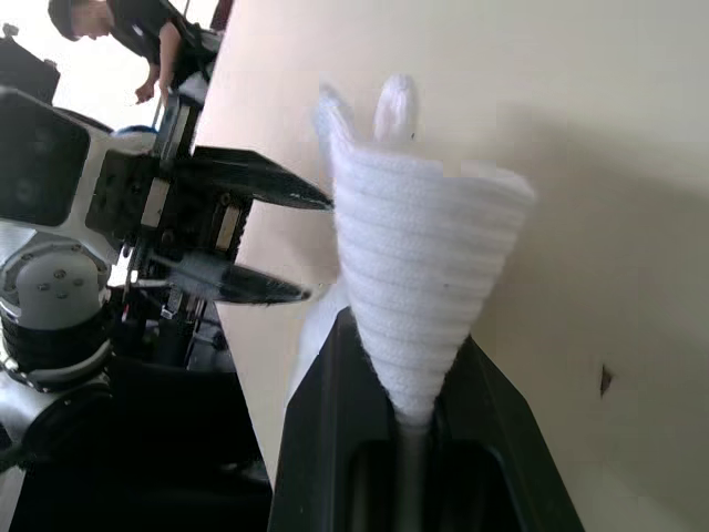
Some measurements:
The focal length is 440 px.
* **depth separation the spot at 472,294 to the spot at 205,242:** 5 inches
